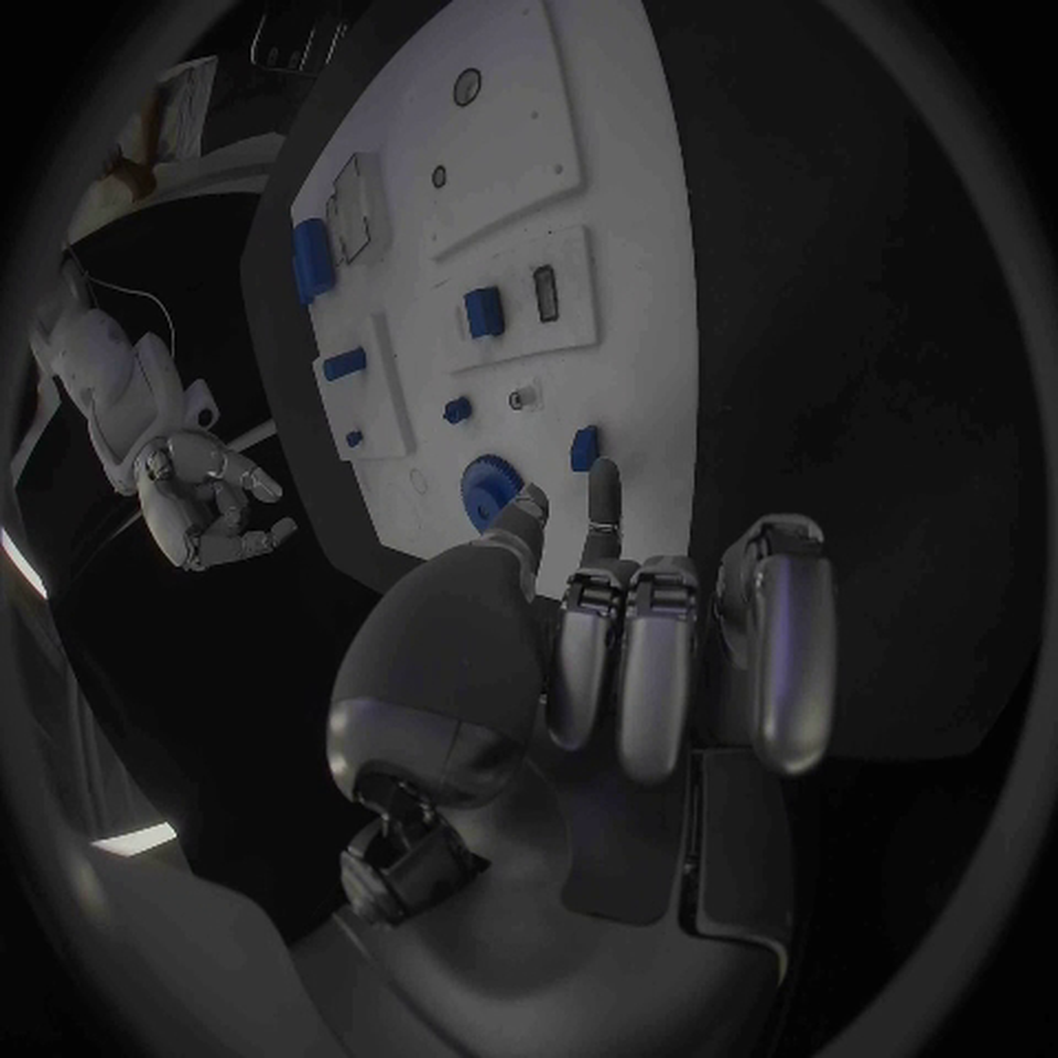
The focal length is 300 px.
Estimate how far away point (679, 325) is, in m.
0.128
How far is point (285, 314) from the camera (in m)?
0.321
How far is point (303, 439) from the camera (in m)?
0.452
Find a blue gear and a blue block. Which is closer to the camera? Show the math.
Blue gear: pixel (490, 483), depth ~ 22.7 cm
Blue block: pixel (483, 307), depth ~ 15.2 cm
Depths: 15.2 < 22.7
Closer to the camera: blue block
